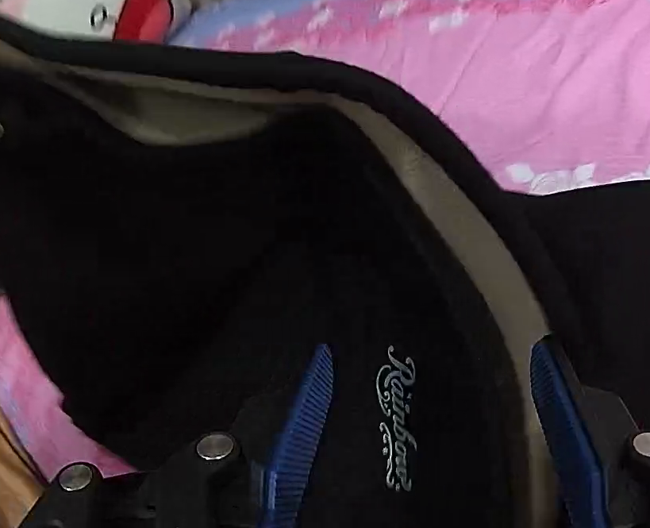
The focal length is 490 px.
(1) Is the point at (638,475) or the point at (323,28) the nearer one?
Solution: The point at (638,475)
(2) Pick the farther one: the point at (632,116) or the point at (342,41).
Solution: The point at (342,41)
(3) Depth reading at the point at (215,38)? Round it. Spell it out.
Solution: Twenty-seven inches
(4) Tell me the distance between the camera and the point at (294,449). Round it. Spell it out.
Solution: Three inches
